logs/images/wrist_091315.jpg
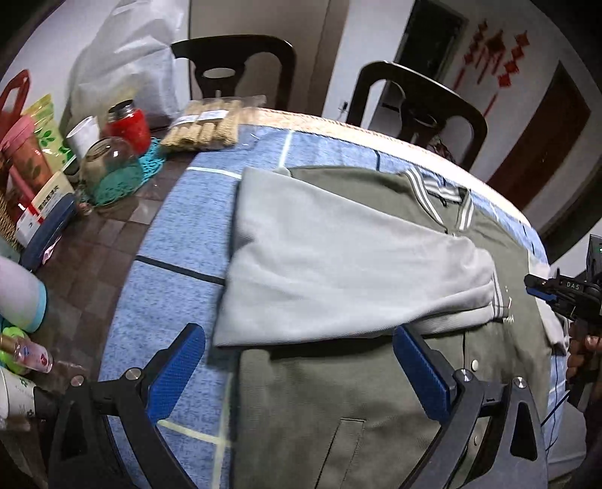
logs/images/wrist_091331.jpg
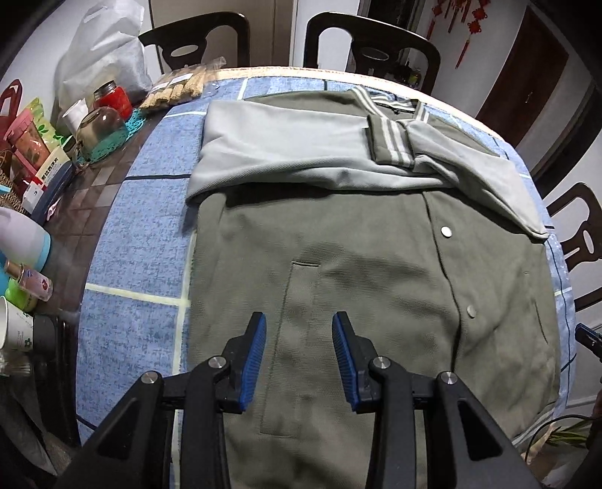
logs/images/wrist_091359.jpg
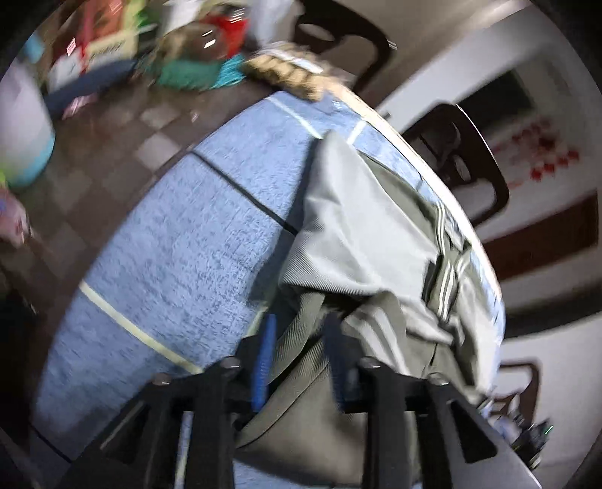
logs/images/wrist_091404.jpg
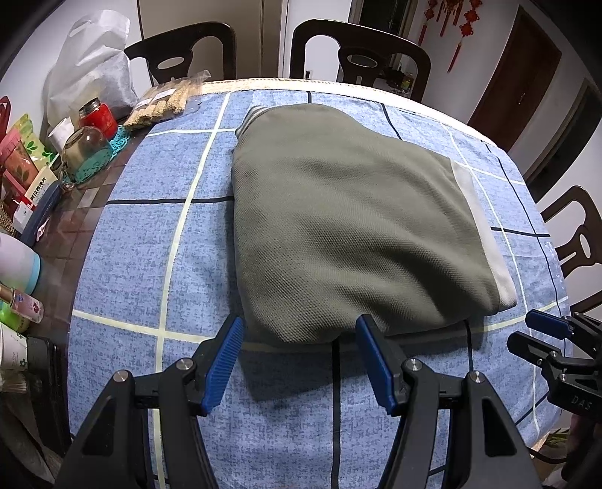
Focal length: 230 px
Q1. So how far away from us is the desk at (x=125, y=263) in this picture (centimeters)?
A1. 20.4

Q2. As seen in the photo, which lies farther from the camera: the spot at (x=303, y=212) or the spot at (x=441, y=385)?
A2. spot at (x=303, y=212)

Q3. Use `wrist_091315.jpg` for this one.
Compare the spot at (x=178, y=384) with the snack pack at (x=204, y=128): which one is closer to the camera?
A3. spot at (x=178, y=384)

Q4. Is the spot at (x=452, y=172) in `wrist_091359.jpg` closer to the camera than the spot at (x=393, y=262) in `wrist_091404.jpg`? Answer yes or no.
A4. no

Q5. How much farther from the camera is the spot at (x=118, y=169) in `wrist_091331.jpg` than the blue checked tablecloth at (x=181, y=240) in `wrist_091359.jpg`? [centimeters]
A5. 9.6

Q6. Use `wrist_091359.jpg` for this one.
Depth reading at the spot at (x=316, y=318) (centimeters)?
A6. 19.6

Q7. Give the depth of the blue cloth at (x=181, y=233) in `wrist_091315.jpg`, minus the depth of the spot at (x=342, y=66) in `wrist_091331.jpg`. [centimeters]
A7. -114.3

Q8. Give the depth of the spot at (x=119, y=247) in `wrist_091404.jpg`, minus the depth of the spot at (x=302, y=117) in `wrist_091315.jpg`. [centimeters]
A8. -22.1

